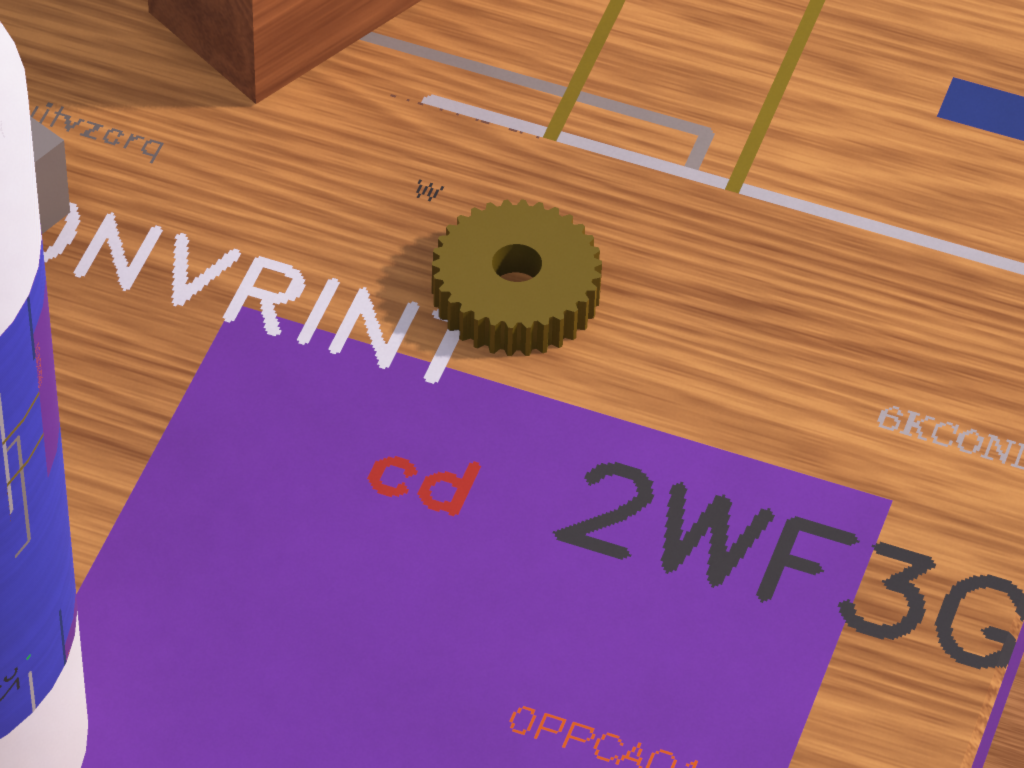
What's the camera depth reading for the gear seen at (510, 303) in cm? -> It's 91.3 centimetres away.
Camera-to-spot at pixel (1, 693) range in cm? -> It's 79.0 centimetres away.
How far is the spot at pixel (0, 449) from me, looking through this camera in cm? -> 74.1 centimetres.
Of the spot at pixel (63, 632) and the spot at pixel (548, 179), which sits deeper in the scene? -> The spot at pixel (548, 179), it's more distant.
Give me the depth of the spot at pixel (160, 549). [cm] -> Looks like 88.0 centimetres.
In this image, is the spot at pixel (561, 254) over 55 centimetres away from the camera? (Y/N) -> Y
